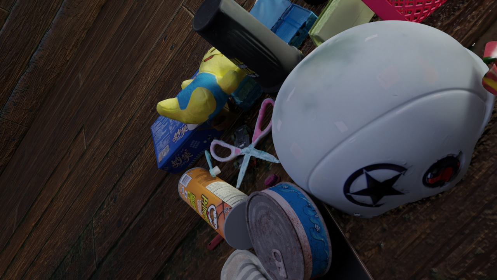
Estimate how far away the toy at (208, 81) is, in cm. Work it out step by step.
Edge pixels: (228, 58), (170, 118)
Real size across the line of sight ~ 16.1 cm
Apparent size = sqrt((228 - 170)**2 + (118 - 58)**2) = 83 px
Focal length ~ 360 px
Distance = focal length * real size / apparent size = 360 * 16.1 / 83 = 69.8 cm
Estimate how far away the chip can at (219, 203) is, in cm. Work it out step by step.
Edge pixels: (181, 176), (252, 246)
Real size across the line of sight ~ 17.0 cm
Apparent size = sqrt((252 - 181)**2 + (246 - 176)**2) = 100 px
Distance = focal length * real size / apparent size = 360 * 17.0 / 100 = 61.2 cm
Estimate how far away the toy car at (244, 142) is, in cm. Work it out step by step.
Edge pixels: (244, 124), (249, 169)
Real size across the line of sight ~ 8.3 cm
Apparent size = sqrt((249 - 244)**2 + (169 - 124)**2) = 45 px
Distance = focal length * real size / apparent size = 360 * 8.3 / 45 = 66.4 cm
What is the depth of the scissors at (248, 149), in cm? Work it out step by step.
Edge pixels: (210, 153), (274, 103)
Real size across the line of sight ~ 14.5 cm
Apparent size = sqrt((274 - 210)**2 + (153 - 103)**2) = 81 px
Distance = focal length * real size / apparent size = 360 * 14.5 / 81 = 64.4 cm
